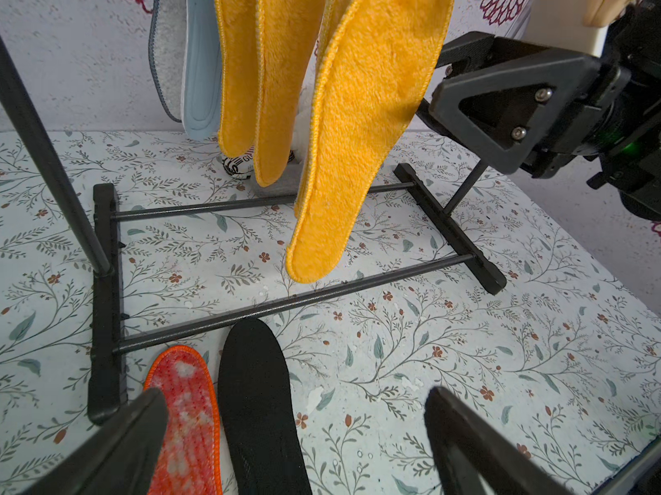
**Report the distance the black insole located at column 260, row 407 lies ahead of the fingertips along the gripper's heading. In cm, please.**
12.3 cm

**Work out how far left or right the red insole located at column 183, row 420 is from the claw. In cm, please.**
3.9 cm left

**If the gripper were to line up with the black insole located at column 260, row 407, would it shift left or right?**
left

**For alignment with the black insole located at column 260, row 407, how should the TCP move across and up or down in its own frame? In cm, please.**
4.4 cm left, 18.4 cm down

